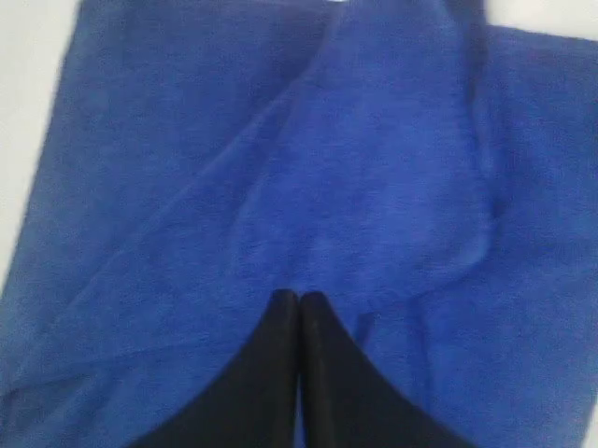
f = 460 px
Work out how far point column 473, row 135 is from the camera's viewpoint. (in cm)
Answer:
It's roughly 19.7 cm from the lens.
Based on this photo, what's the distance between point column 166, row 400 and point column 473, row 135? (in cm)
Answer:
Somewhere around 18.3 cm.
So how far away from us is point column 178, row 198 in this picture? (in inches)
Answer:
It's roughly 8.8 in from the lens.
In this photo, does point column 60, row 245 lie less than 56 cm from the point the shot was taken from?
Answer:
Yes.
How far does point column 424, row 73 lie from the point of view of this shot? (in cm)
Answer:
Around 20.1 cm.
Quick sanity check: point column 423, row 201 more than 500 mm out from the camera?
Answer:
No.
